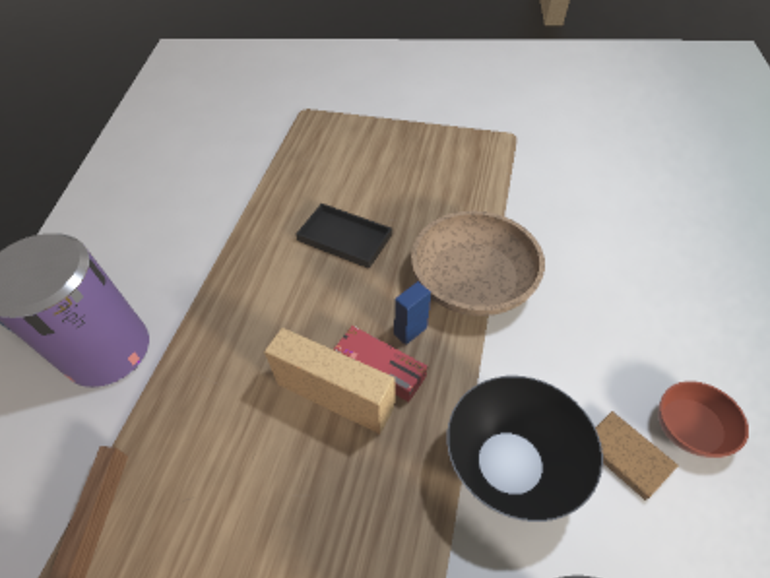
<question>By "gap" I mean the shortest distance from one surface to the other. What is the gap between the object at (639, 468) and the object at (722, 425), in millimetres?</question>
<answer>Approx. 10 millimetres</answer>
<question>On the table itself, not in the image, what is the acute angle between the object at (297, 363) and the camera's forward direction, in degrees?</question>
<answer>Approx. 63°</answer>
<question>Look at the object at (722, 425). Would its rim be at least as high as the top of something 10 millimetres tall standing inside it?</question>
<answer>Yes</answer>
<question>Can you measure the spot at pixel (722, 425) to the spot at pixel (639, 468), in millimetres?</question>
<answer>Approx. 78 millimetres</answer>
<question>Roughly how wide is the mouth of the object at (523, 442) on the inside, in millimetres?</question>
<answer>Approx. 96 millimetres</answer>
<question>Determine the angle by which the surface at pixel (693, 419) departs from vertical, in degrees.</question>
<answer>Approx. 90°</answer>
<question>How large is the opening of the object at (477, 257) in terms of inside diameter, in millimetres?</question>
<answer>Approx. 104 millimetres</answer>
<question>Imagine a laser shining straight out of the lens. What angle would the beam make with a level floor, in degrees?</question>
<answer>Approx. 52°</answer>
